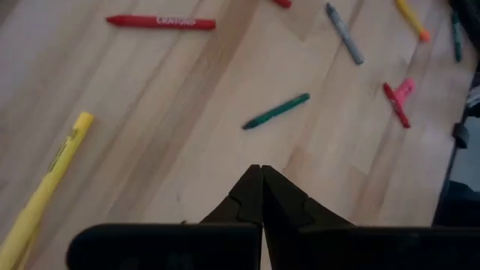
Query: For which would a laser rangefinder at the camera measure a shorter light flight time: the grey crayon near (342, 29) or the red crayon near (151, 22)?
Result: the red crayon
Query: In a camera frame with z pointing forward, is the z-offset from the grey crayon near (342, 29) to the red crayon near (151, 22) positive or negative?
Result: negative
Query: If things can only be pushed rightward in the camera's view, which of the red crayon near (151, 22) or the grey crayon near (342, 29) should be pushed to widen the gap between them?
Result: the grey crayon
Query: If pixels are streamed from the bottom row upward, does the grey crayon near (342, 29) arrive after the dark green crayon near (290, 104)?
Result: yes
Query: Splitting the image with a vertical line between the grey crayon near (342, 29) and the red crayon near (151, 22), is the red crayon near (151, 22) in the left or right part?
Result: left
